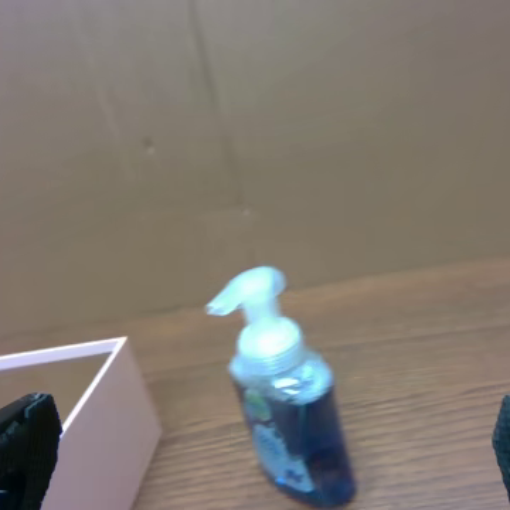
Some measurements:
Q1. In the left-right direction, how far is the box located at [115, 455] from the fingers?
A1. Left 11.5 cm.

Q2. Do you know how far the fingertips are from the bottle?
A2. 18.9 cm.

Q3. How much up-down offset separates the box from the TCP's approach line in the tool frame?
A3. Down 20.4 cm.

